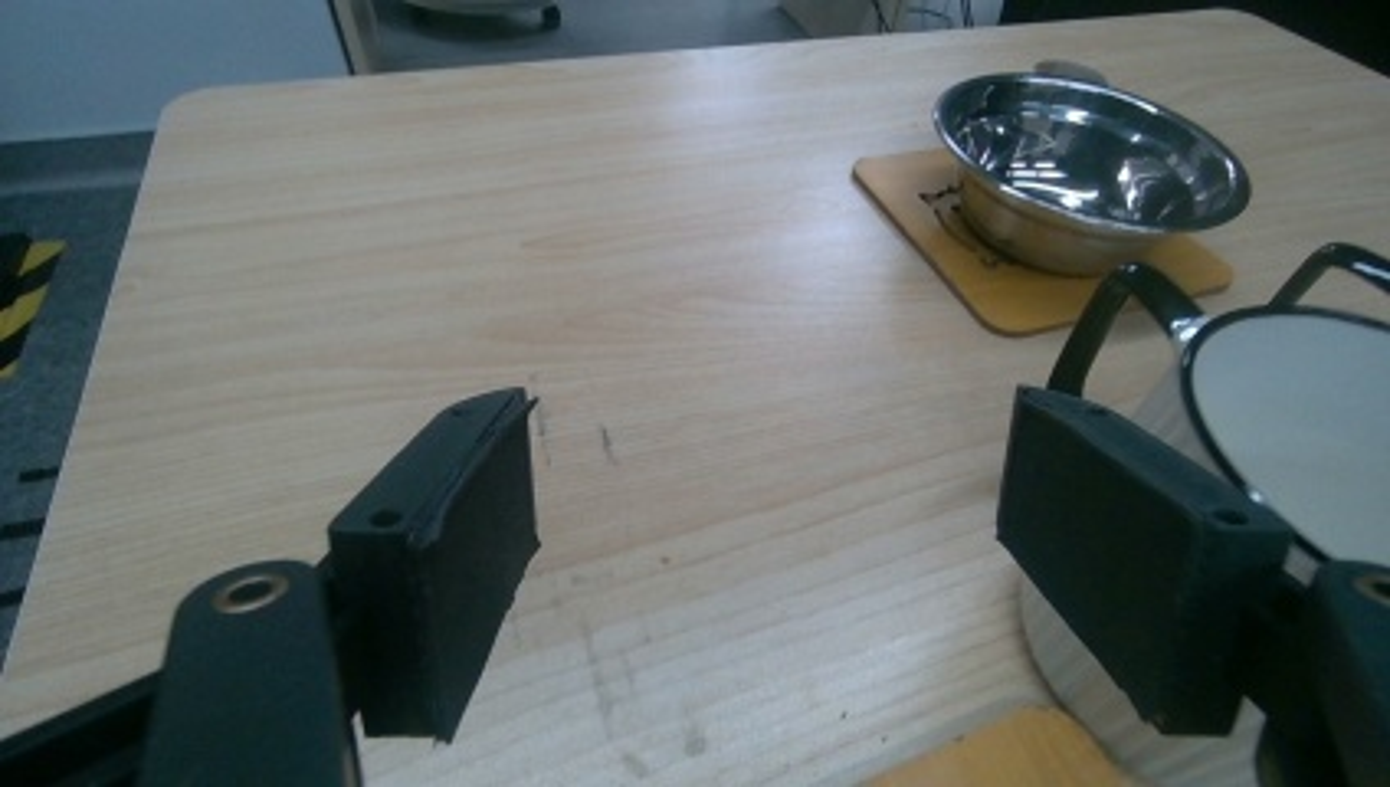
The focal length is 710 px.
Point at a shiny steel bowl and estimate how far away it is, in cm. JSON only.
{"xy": [1096, 172], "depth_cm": 35.1}
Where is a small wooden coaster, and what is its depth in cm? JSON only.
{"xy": [1024, 303], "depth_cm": 31.0}
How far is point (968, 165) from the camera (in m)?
0.30
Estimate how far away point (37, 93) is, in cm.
121.8
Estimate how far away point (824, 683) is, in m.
0.20
